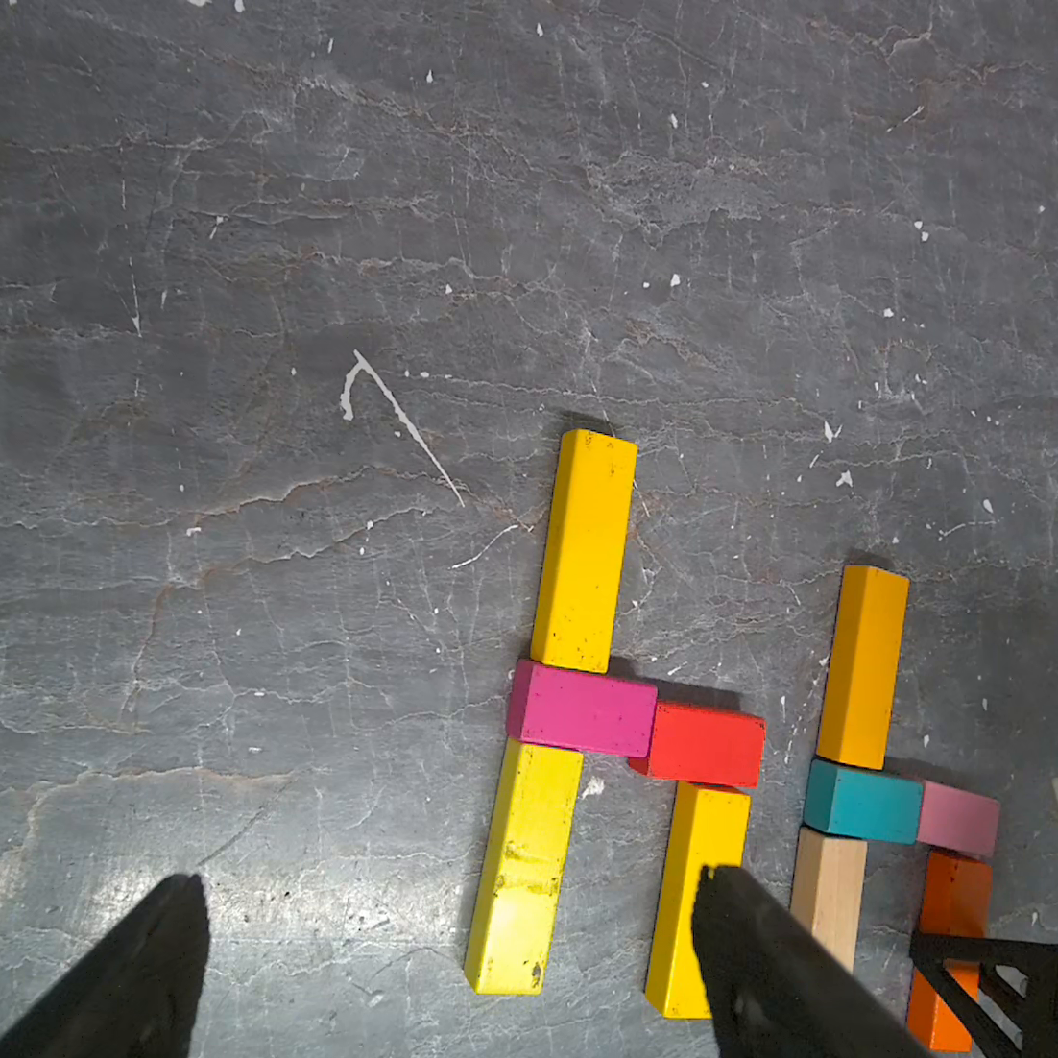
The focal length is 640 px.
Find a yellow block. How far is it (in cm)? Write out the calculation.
Pixel: (874, 593)
Edge pixels: (848, 765), (878, 569)
Size in the image = sqrt((878 - 848)^2 + (765 - 569)^2) = 198 px
Real size ≈ 9.1 cm
Distance from the camera = focal length * real size / size in the image = 640 * 9.1 / 198 = 29.4 cm
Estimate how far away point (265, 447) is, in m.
0.235
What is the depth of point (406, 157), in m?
0.255
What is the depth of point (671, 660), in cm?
29.2
